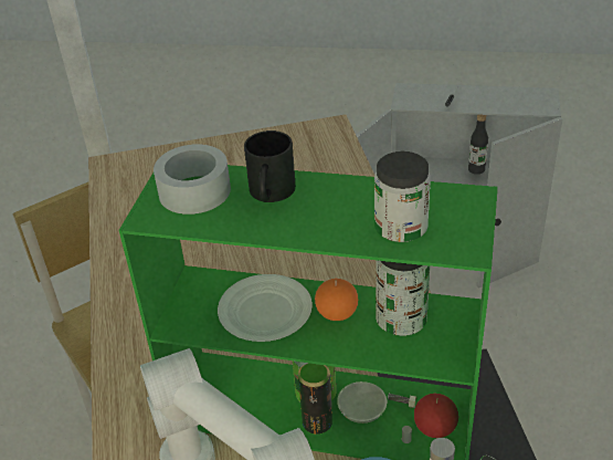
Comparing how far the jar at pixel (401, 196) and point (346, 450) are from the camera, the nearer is the jar at pixel (401, 196).
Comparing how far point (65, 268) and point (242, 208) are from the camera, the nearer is point (242, 208).
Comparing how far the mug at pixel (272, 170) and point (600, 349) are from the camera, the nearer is the mug at pixel (272, 170).
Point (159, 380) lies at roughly 1.16 m from the camera.
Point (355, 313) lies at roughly 1.33 m from the camera.
